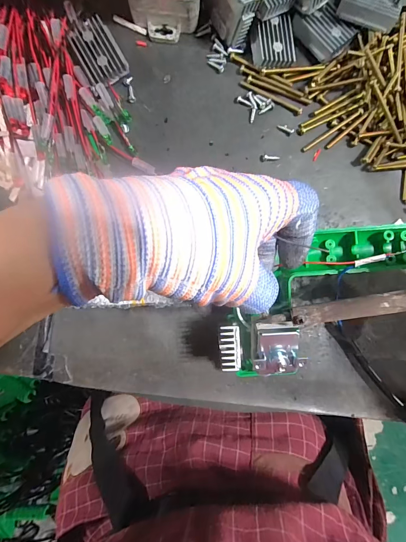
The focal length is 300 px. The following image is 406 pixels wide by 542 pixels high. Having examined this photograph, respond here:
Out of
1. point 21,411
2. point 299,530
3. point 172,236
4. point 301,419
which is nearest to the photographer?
point 172,236

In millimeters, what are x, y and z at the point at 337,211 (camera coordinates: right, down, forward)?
(116, -51, 259)

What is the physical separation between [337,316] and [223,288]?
94 millimetres

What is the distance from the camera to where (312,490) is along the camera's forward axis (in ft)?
0.890

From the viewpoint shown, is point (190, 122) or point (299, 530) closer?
point (299, 530)

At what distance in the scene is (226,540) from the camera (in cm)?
18.4

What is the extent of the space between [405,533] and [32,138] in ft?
4.927

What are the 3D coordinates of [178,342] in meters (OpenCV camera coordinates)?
(-0.020, 0.060, 0.249)

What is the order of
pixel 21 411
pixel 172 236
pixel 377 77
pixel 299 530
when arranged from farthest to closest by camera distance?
pixel 21 411
pixel 377 77
pixel 299 530
pixel 172 236

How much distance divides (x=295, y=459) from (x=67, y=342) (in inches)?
9.30

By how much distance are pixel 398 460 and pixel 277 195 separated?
4.172ft

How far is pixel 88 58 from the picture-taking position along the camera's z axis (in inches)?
9.39

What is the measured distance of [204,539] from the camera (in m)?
0.186

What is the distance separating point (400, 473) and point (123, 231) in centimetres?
133.7

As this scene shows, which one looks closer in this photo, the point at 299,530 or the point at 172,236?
the point at 172,236

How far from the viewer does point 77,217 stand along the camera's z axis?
0.307ft

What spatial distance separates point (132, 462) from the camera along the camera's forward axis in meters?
0.297

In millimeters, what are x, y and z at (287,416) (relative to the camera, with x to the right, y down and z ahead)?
(88, 152, 315)

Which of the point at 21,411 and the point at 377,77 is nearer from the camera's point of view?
the point at 377,77

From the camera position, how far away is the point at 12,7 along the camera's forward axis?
9.66 inches

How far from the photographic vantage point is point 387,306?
6.81 inches

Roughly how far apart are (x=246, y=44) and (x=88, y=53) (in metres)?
0.129

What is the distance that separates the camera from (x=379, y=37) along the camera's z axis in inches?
9.54
